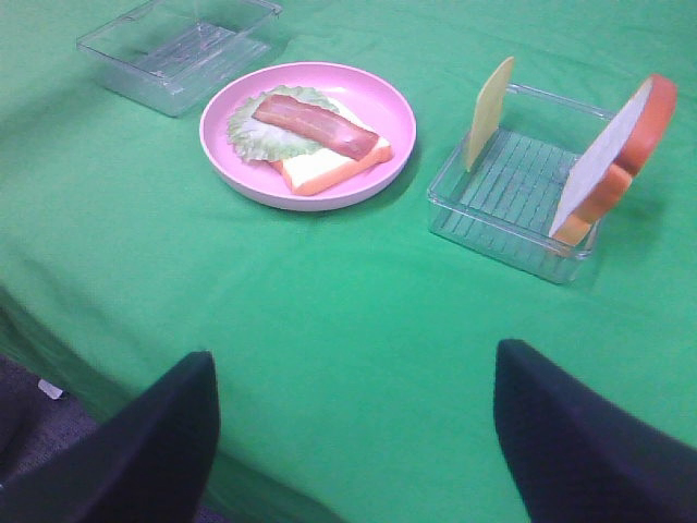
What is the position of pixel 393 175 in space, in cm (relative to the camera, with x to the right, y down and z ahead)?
(4.0, -5.8, 48.5)

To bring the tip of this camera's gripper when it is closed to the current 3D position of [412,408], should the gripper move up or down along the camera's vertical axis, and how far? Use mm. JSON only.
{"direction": "down", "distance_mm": 81}

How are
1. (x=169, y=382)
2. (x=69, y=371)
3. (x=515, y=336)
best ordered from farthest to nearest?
(x=69, y=371) → (x=515, y=336) → (x=169, y=382)

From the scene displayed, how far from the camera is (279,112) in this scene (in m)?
0.53

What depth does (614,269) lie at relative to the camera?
450 mm

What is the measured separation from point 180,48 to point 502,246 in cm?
45.3

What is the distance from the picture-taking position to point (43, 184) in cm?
49.9

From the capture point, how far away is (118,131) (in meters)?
0.55

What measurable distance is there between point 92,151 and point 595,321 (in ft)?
1.55

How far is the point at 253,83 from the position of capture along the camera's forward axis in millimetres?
576

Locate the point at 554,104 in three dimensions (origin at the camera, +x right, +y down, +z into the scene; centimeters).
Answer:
(20.8, -13.8, 55.3)

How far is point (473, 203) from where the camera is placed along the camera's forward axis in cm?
49.6

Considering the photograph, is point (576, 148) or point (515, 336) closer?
point (515, 336)

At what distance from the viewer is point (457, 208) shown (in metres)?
0.44

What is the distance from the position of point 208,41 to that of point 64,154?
233 mm

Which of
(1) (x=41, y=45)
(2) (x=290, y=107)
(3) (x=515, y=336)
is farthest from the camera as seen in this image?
(1) (x=41, y=45)

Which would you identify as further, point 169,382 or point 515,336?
point 515,336

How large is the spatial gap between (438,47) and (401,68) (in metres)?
0.07

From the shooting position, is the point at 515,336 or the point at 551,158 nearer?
the point at 515,336

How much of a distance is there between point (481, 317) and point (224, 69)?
411 millimetres

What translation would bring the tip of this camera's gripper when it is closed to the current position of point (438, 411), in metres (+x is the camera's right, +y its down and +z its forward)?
(0.060, 0.083, 0.246)

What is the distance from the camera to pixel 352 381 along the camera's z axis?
0.38 meters

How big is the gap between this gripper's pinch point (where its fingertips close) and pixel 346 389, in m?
0.26

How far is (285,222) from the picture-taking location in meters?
0.47

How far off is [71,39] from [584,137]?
59.6 centimetres

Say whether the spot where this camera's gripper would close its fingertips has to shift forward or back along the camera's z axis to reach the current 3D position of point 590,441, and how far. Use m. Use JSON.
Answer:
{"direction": "back", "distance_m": 0.041}

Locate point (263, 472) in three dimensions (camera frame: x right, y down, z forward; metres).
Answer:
(-0.055, 0.148, 0.352)
